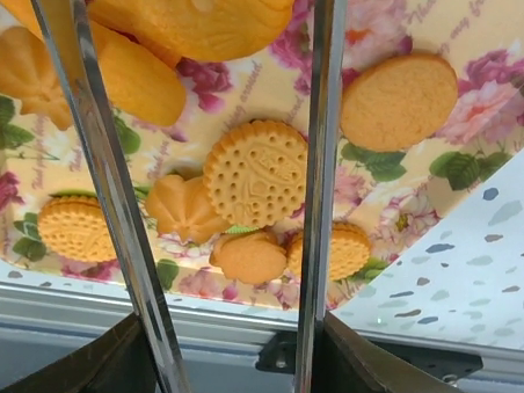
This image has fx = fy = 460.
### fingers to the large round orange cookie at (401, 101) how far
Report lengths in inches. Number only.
4.0

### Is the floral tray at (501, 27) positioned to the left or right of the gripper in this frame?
right

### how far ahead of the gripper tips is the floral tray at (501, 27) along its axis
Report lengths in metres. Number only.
0.077

